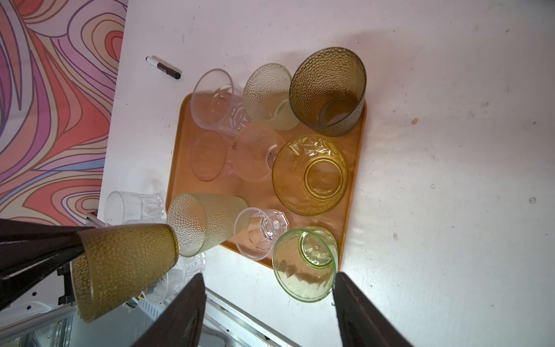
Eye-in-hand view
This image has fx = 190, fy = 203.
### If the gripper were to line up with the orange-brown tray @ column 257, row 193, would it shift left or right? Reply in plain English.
Should be left.

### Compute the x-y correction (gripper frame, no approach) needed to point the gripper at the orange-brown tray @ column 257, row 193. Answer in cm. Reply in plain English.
Go 1.2 centimetres left and 9.4 centimetres down.

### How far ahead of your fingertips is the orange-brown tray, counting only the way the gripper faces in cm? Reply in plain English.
The orange-brown tray: 22.6 centimetres.

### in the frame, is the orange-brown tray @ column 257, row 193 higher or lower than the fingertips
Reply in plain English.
The orange-brown tray @ column 257, row 193 is higher in the frame.

